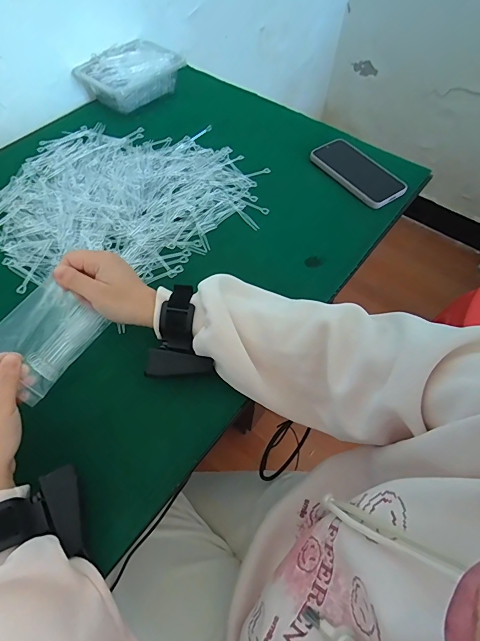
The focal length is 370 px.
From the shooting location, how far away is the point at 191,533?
19.52 inches

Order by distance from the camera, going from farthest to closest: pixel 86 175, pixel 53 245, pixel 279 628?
pixel 86 175 → pixel 53 245 → pixel 279 628

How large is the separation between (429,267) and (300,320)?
134.2 centimetres

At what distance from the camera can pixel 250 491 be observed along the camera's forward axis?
544mm

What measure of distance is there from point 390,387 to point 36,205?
1.773 ft

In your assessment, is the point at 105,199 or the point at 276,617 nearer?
the point at 276,617

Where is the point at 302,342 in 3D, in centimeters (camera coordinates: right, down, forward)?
(6.4, 2.3, 38.4)

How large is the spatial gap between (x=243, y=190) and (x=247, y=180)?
0.02 metres

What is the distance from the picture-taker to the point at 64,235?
1.705ft

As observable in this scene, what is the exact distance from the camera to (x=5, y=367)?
1.144ft

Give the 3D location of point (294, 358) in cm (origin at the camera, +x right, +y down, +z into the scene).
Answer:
(5.6, 3.9, 38.5)

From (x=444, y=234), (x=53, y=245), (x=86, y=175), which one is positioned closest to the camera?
(x=53, y=245)

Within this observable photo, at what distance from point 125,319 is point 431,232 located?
1.52 metres

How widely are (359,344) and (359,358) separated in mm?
14

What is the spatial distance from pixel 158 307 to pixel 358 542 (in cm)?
27.4

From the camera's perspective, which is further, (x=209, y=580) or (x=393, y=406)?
(x=209, y=580)

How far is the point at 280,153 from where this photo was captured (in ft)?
2.12

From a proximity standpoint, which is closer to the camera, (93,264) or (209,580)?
(93,264)

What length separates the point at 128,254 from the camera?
50.7 cm

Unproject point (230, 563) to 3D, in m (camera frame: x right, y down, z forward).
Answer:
(-0.013, 0.319, 0.489)

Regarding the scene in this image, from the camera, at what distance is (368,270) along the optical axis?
1564mm

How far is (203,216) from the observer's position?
0.56 meters

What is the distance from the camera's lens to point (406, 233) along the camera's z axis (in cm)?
155.3
